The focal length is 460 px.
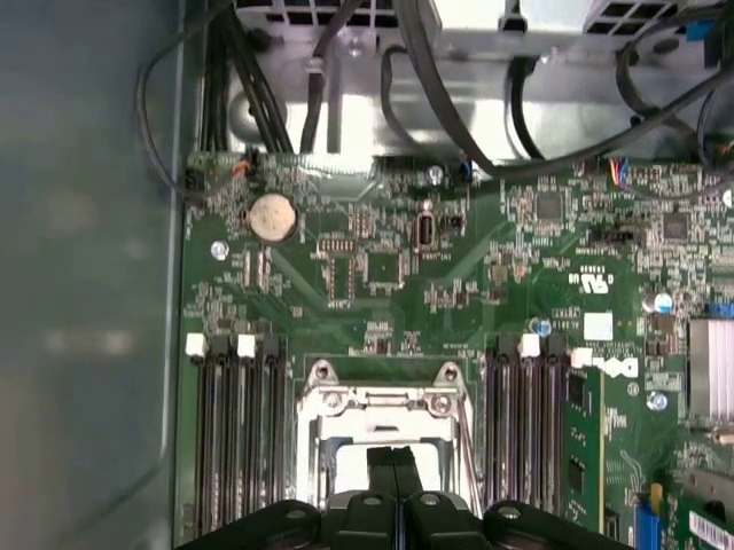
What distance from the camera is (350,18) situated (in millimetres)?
204

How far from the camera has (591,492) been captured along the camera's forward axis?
0.171 metres

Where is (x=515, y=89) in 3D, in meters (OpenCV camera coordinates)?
(0.072, -0.090, 0.215)

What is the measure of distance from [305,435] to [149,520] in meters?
0.068

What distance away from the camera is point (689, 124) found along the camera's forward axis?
204mm

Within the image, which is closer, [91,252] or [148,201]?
[91,252]

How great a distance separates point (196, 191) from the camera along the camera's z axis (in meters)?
0.192

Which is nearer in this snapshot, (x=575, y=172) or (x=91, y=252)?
(x=91, y=252)

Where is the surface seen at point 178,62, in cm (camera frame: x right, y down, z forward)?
(-8.0, -9.4, 19.4)

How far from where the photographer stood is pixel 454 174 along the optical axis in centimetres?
20.3

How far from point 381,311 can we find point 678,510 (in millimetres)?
142

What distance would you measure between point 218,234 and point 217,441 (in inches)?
3.55

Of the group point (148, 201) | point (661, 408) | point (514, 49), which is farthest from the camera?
point (661, 408)

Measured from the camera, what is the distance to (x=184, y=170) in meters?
0.200

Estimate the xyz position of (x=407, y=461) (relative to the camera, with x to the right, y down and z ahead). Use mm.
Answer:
(13, 57, 141)

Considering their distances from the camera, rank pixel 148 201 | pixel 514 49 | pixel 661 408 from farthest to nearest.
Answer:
pixel 661 408 > pixel 148 201 > pixel 514 49

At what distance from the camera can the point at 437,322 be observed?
200 mm

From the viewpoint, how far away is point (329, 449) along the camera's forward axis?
193 millimetres

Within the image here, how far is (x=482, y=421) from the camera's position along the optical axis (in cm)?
19.7

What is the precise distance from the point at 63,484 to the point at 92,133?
102mm

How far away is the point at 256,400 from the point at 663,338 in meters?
0.182

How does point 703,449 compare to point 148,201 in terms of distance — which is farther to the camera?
point 703,449

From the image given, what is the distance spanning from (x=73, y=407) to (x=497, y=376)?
155mm
